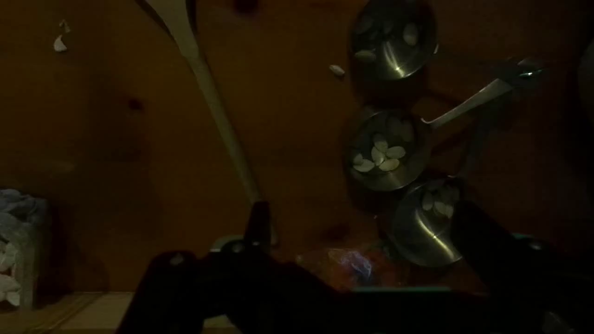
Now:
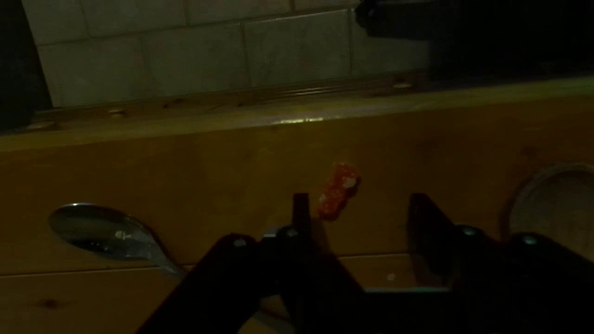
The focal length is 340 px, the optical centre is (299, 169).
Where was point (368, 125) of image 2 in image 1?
out of view
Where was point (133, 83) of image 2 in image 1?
out of view
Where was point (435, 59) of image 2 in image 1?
out of view
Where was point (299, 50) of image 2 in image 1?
out of view
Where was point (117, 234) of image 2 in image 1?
out of view
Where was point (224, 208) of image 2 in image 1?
out of view
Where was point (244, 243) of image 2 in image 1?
on the gripper
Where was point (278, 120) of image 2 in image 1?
out of view
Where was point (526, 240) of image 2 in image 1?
on the gripper
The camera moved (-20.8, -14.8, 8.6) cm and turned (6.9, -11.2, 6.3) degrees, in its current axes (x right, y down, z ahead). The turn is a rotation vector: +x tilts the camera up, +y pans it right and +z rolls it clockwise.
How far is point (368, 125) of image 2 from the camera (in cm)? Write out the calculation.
Match in image 1: out of view, so can't triangulate
Estimated depth ~ 16.9 cm
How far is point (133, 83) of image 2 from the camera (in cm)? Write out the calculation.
Match in image 1: out of view, so can't triangulate
Estimated depth ~ 96.6 cm
